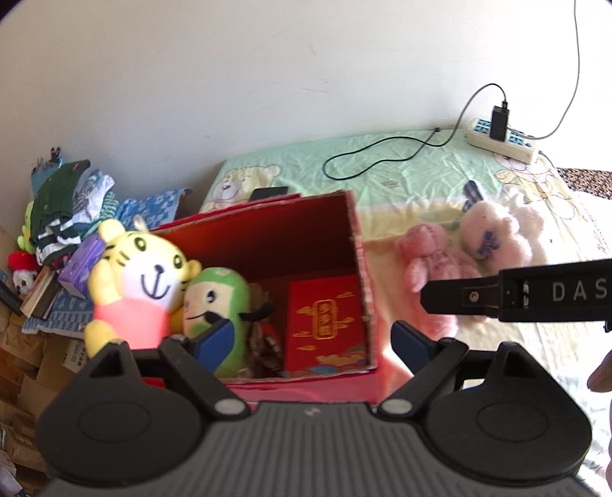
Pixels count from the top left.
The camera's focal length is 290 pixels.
> The paler pink plush at x=493, y=237 — depth?
29.4 cm
> The green plush at x=218, y=298 — depth?
26.6 cm
> The pink teddy at x=432, y=264 — depth?
31.9 cm
> The yellow tiger plush at x=142, y=275 — depth?
25.4 cm
> The red envelope pack at x=325, y=317 — depth?
29.4 cm
> The red cardboard box at x=356, y=245 — depth?
23.9 cm
> The purple tissue pack at x=78, y=268 — depth?
45.9 cm
